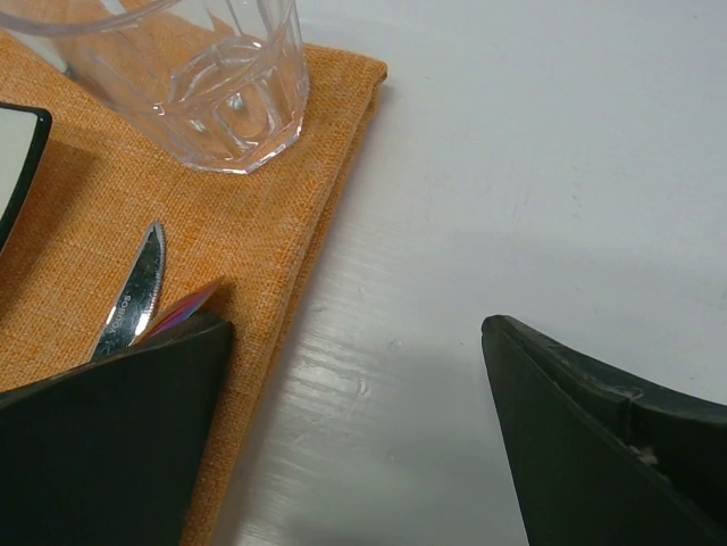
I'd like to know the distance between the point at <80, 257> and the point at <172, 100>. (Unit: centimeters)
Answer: ~8.1 centimeters
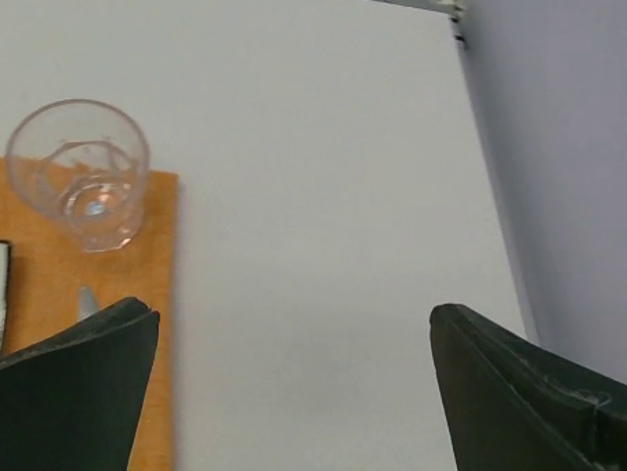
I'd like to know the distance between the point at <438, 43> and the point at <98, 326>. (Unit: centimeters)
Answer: ~57.7 centimeters
